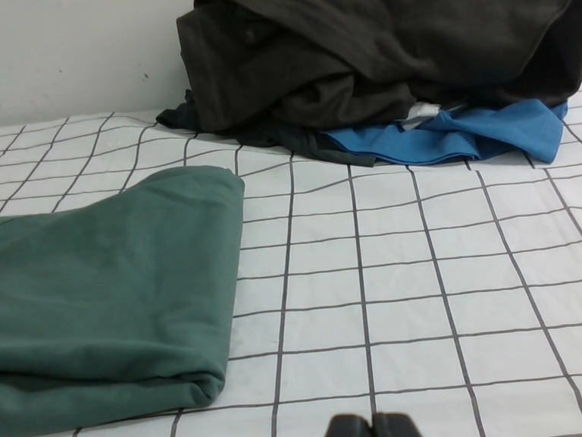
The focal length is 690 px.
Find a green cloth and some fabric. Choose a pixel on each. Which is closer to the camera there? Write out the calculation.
Green cloth: pixel (39, 323), depth ≈ 37.9 cm
Fabric: pixel (474, 133), depth ≈ 55.4 cm
Depths: 37.9 < 55.4
Closer: green cloth
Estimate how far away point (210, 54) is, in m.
0.630
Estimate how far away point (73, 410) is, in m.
0.338
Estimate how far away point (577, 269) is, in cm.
41.4
